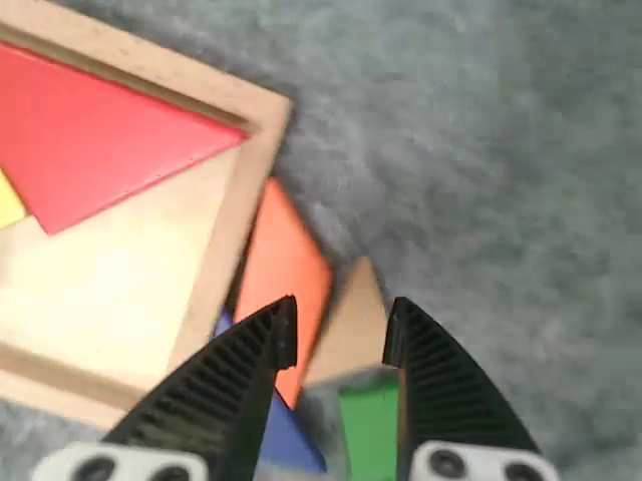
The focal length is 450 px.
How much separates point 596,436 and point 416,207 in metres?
0.107

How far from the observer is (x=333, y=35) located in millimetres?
131

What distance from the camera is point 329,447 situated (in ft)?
0.545

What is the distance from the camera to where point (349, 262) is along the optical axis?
148mm

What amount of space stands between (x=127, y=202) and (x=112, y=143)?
0.061 ft

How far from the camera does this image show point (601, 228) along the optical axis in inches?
5.68

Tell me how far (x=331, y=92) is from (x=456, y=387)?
88mm

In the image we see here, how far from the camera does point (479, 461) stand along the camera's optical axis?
0.072 metres

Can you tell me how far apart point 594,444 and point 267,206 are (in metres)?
0.144

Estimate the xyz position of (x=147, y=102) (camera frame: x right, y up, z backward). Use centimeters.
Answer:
(-4.7, 3.7, -12.8)

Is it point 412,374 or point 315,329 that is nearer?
point 412,374

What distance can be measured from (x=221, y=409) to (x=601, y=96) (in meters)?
0.135

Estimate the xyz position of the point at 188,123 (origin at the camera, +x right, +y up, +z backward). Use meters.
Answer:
(-0.036, 0.031, -0.129)

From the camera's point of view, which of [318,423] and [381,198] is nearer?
[381,198]

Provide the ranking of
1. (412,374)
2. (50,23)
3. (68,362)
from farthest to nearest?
(68,362)
(50,23)
(412,374)

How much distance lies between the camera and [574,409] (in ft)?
0.525

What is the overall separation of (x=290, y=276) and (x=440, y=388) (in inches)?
2.47

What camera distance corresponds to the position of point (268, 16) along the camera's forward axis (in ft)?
0.429

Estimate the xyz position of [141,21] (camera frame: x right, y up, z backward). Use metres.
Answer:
(-0.050, 0.062, -0.132)

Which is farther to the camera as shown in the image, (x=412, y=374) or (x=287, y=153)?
(x=287, y=153)

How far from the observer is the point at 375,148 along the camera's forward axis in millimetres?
139

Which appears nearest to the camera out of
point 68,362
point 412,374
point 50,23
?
point 412,374

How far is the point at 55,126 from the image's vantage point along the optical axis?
130 mm
